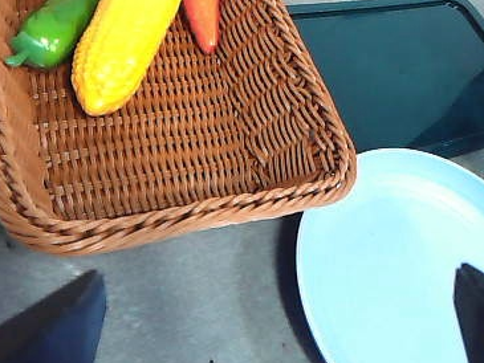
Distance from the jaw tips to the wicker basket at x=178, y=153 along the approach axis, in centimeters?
roughly 24.5 cm
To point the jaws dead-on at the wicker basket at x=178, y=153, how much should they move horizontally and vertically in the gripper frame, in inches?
2.6 in to the left, 2.7 in down
